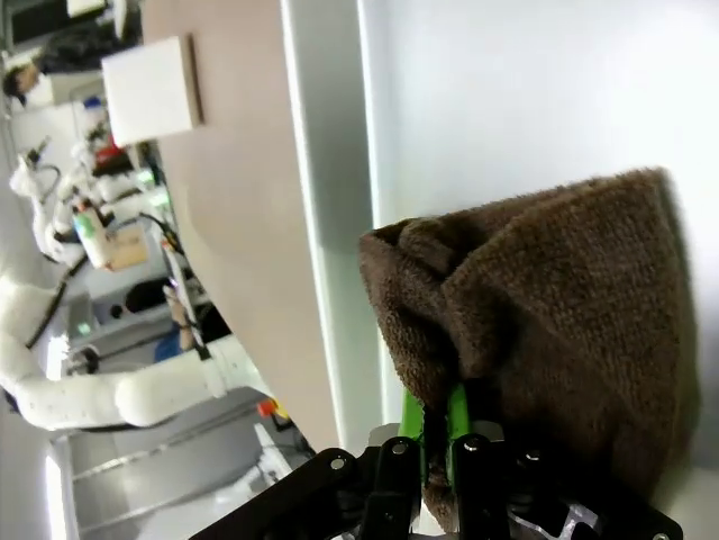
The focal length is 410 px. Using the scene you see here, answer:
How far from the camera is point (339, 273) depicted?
0.619 ft

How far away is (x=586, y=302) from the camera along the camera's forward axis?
0.083 m

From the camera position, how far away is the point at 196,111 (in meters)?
0.377

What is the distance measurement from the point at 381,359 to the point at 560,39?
173 millimetres

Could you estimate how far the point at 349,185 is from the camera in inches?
6.69

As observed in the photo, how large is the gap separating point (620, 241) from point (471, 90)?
0.062m

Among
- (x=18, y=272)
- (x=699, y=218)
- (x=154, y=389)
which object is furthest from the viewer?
(x=18, y=272)

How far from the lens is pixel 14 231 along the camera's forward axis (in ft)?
11.611

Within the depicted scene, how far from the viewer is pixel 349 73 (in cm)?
14.7

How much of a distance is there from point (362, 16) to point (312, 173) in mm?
67

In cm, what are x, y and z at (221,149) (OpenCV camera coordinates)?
(-12.2, -12.4, 35.4)

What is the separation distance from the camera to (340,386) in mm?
218

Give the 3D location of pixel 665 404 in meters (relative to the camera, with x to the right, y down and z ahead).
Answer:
(0.075, 0.029, 0.075)

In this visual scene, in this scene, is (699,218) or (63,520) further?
(63,520)

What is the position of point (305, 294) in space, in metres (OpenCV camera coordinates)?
(-0.034, 0.008, 0.283)

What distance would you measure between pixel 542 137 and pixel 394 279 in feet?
0.190

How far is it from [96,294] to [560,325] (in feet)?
20.580

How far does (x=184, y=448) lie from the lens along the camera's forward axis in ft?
10.877

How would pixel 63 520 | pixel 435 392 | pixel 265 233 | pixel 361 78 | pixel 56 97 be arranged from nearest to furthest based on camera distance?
pixel 435 392 → pixel 361 78 → pixel 265 233 → pixel 63 520 → pixel 56 97

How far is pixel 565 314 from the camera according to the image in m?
0.086

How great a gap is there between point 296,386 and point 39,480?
3526mm

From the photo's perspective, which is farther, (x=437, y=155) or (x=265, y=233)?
(x=265, y=233)

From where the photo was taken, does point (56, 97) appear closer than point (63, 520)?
No
